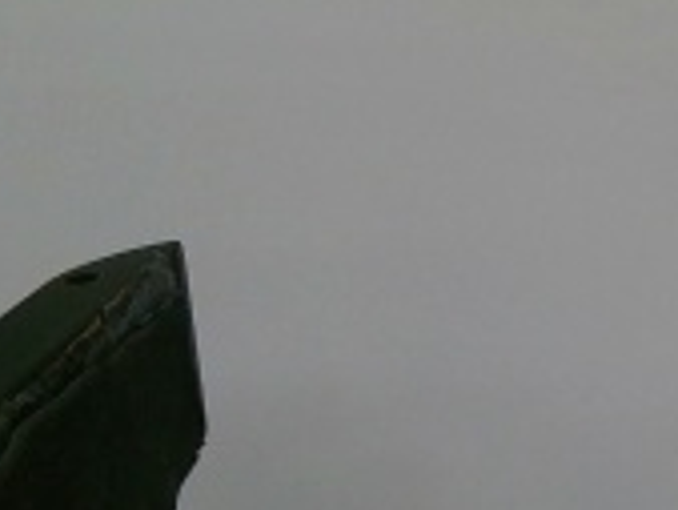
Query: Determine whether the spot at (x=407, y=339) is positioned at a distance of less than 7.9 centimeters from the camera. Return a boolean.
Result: False
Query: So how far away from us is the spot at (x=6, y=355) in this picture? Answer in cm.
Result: 7.7 centimeters from the camera.
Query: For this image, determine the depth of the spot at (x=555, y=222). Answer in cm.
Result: It's about 22.7 centimeters away.
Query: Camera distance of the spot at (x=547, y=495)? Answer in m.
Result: Around 0.164 meters.
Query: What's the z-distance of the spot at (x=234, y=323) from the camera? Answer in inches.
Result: That's 7.5 inches.
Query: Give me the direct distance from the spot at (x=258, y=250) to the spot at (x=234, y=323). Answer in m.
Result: Around 0.023 meters.
